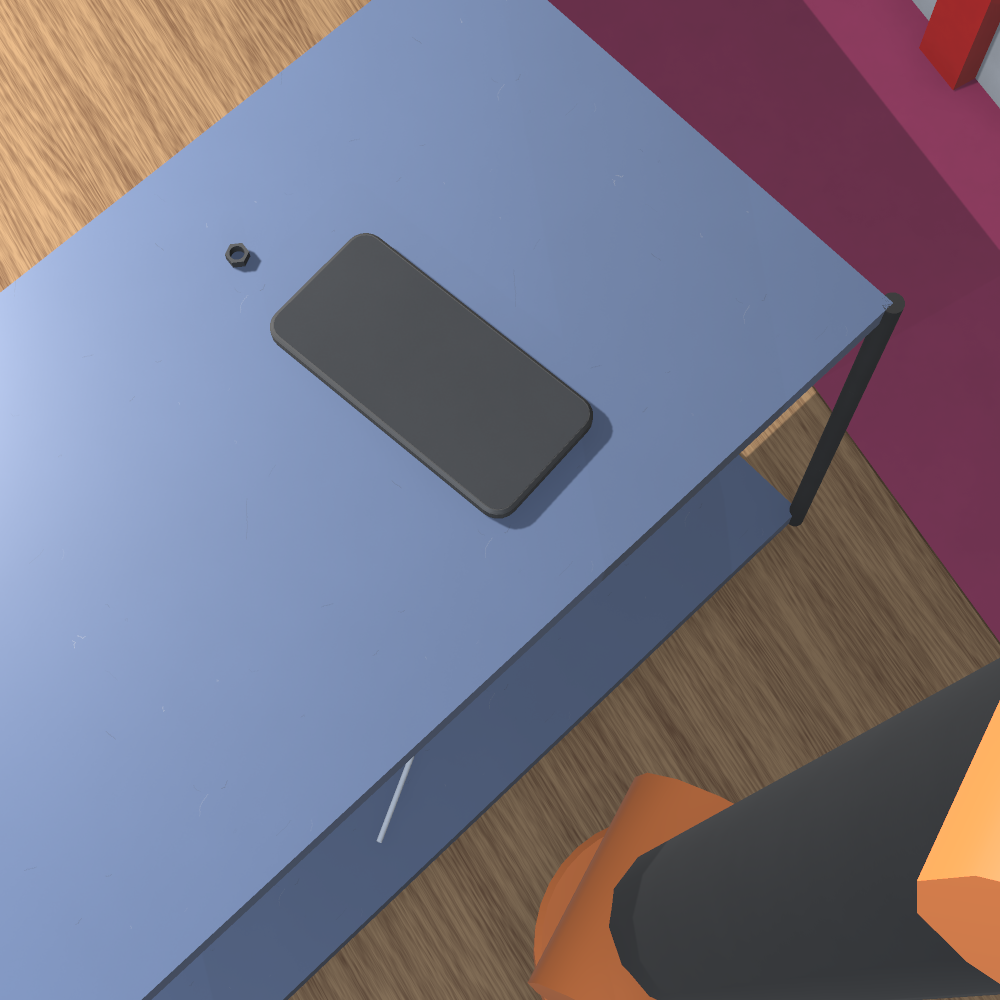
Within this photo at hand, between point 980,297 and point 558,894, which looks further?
point 980,297

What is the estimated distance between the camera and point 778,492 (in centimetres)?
108.0

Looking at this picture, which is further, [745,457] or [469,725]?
[745,457]

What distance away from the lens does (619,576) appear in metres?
1.062

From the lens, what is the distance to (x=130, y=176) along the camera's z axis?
1172 millimetres

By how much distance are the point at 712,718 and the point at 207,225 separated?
16.69 inches

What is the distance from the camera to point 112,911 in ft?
2.369

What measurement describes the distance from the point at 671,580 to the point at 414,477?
1.029 feet

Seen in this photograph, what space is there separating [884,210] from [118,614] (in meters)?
1.374

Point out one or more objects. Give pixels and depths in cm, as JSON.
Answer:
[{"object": "phone", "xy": [432, 374], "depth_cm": 79.4}]

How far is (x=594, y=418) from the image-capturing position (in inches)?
31.33

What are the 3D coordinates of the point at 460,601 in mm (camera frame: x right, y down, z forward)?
(-17, 43, 767)

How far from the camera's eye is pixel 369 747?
2.444 feet

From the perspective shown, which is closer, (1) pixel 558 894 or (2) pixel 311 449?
(2) pixel 311 449

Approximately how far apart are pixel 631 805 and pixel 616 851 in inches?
1.01

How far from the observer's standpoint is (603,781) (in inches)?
40.75

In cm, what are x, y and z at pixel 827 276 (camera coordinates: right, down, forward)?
(15.0, -10.2, 82.0)

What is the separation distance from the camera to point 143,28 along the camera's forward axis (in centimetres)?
121.1
